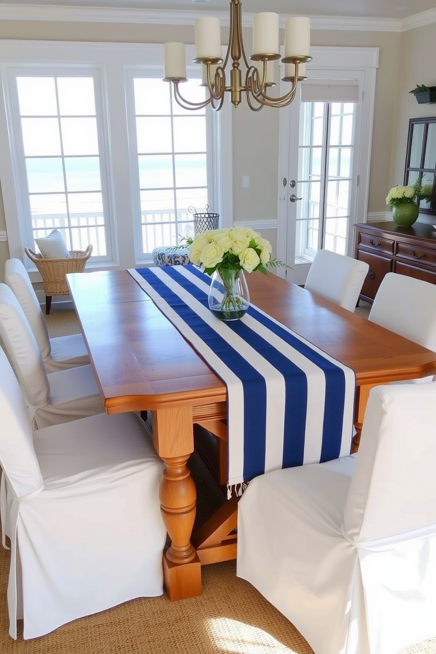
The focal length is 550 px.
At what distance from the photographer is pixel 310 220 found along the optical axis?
5.73 metres

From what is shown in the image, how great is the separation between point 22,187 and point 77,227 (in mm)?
590

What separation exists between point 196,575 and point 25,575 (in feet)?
1.79

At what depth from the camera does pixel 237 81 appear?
97.3 inches

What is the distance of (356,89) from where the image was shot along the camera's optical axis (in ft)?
17.6

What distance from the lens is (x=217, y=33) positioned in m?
2.29

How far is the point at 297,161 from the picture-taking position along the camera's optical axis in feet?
17.8

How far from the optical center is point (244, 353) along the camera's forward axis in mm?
1914

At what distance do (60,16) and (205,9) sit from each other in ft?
3.91

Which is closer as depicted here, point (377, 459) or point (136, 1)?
point (377, 459)

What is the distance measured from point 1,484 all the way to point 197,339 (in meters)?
0.84

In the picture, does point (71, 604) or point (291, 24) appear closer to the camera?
point (71, 604)

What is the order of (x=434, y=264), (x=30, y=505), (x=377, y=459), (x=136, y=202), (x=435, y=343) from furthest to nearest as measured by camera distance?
(x=136, y=202) → (x=434, y=264) → (x=435, y=343) → (x=30, y=505) → (x=377, y=459)

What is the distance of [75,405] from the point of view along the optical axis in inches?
91.2

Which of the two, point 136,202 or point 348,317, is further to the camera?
point 136,202

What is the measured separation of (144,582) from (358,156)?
480 centimetres

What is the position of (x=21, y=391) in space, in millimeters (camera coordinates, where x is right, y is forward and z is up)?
(-739, 2076, -242)

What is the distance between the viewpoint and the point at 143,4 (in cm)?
445

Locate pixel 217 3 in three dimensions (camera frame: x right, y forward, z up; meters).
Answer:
(0.00, 4.45, 2.60)

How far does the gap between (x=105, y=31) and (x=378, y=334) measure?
3.92 m

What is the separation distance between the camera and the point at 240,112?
203 inches

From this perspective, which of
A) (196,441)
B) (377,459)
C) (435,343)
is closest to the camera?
(377,459)

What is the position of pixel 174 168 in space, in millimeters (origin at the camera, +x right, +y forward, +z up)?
(-417, 5324, 1530)
